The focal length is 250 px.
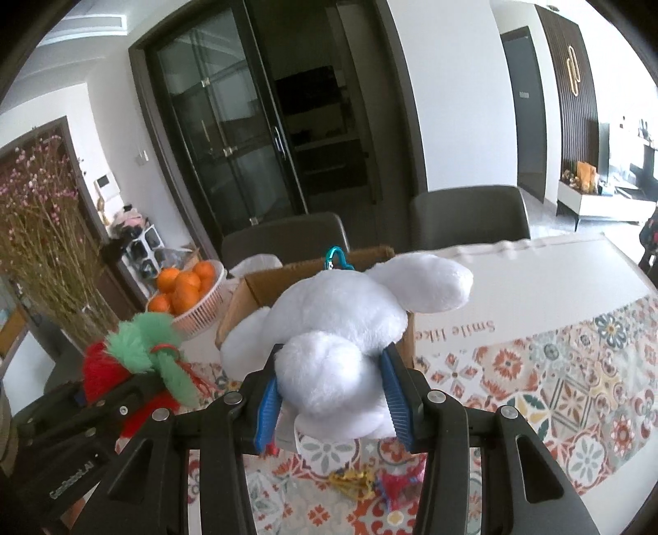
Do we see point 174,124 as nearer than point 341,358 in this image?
No

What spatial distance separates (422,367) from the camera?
35.4cm

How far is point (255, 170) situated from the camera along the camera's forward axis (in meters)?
1.40

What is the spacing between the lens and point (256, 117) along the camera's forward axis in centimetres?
118.3

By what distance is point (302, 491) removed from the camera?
24.1cm

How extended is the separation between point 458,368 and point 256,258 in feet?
1.40

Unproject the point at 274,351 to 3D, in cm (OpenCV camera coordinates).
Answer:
(-2.6, 3.0, 10.8)

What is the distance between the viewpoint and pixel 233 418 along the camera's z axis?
68mm

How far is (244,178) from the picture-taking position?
143.2 centimetres

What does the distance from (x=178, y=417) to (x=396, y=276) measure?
112 mm

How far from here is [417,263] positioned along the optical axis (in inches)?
4.53

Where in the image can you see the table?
(534, 268)

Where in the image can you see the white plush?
[341, 333]

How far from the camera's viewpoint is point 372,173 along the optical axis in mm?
1473

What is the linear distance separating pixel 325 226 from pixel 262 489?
0.56m

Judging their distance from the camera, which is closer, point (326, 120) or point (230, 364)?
point (230, 364)

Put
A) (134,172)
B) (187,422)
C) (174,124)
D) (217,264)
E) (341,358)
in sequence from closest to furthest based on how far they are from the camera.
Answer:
(187,422) < (341,358) < (217,264) < (174,124) < (134,172)

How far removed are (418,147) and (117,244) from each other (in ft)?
6.79

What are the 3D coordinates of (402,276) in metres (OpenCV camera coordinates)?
(0.033, -0.003, 0.118)
